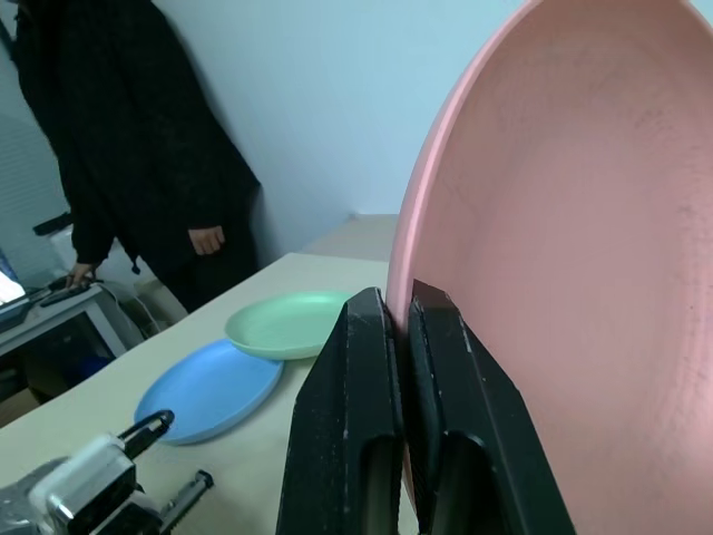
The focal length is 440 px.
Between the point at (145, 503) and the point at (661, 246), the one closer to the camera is the point at (661, 246).
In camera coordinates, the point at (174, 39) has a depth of 981 mm.
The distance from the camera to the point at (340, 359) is 70 mm.
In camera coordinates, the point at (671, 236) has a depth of 161 mm.
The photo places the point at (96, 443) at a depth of 245 mm.
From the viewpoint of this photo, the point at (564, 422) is 130 mm away.
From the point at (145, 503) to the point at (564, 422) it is 260 mm.
